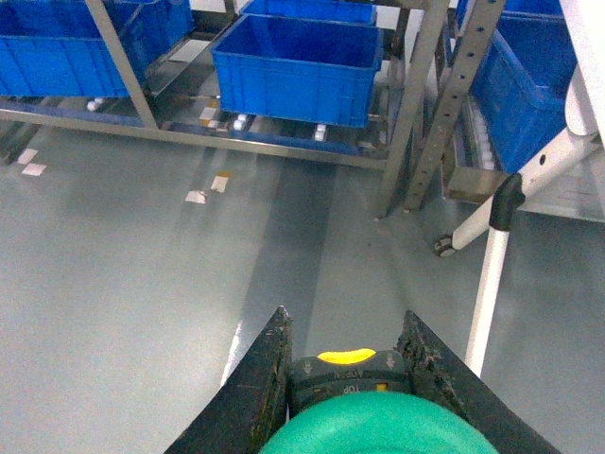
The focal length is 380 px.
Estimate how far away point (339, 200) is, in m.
1.24
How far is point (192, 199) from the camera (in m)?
1.24
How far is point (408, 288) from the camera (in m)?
1.06
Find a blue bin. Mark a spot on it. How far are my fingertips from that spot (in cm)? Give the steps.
Where the fingertips would meet: pixel (343, 320), depth ≈ 10.1 cm
Blue bin: pixel (305, 70), depth ≈ 94.0 cm
Ahead = object depth - fingertip depth = 94.0 - 10.1 = 83.9 cm
Right of the fingertips ≈ -1.8 cm
Down from the fingertips ≈ -43.4 cm
Distance = √(ahead² + right² + down²) = √(83.9² + (-1.8)² + (-43.4)²) = 94.5 cm
